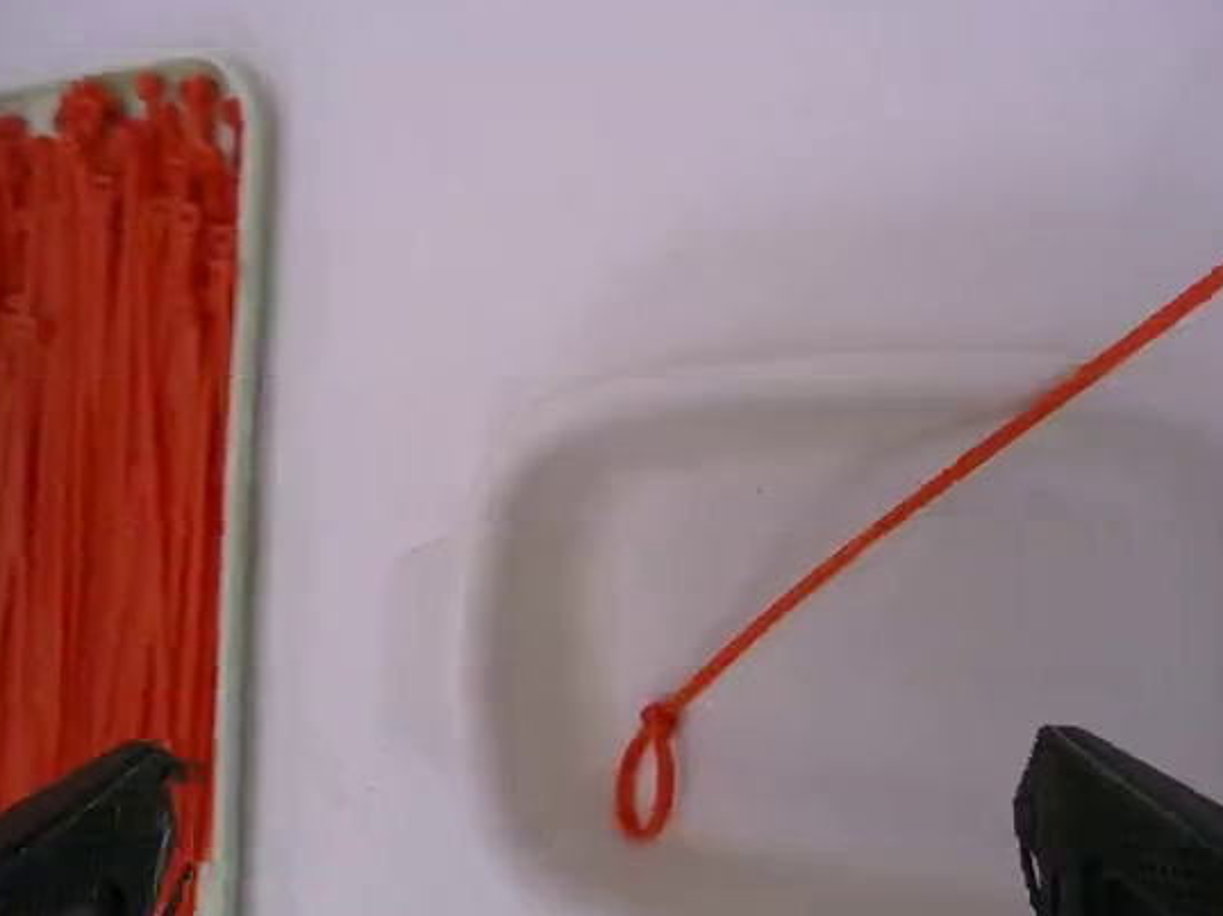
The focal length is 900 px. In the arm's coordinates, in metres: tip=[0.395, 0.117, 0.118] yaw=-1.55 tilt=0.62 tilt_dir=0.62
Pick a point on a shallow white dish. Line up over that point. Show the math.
Shallow white dish: at (1090, 583)
Where the gripper would land: (820, 616)
Gap right in the image ≈ 0.064 m
Gap up in the image ≈ 0.010 m
Image right, in the arm's axes = (cos(yaw), sin(yaw)) = (cos(-1.55), sin(-1.55)) = (0.021, -1.000)
Image up, in the arm's axes = (-sin(yaw), cos(yaw)) = (1.000, 0.021)
Move = gap right × image right + gap up × image up = 0.064 × (0.021, -1.000) + 0.010 × (1.000, 0.021) = (0.011, -0.064) m
New position = tip + move = (0.395, 0.117) + (0.011, -0.064) = (0.406, 0.053) m
Distance to move = √(0.011² + (-0.064)²) = 0.065 m
Lined up before the move (within 0.02 m)? 0.065 ≥ 0.02, so no
